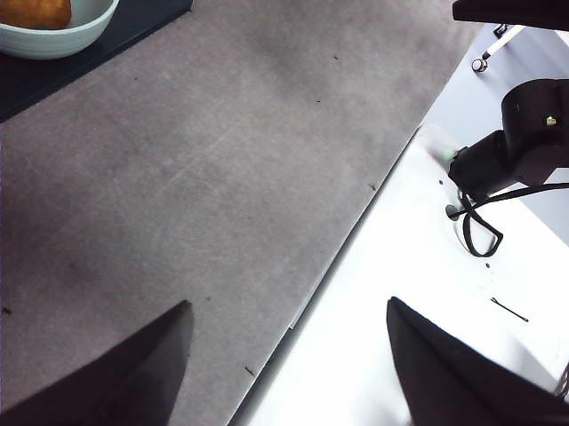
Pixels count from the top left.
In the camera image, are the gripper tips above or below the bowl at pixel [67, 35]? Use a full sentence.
The gripper tips appear below the bowl at pixel [67, 35] in the camera image.
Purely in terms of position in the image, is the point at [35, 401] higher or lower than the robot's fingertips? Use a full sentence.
In the image, the point at [35, 401] appears lower than the robot's fingertips.
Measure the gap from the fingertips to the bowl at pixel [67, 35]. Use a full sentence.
Measured at the fingertips, my distance to the bowl at pixel [67, 35] is 251 mm.
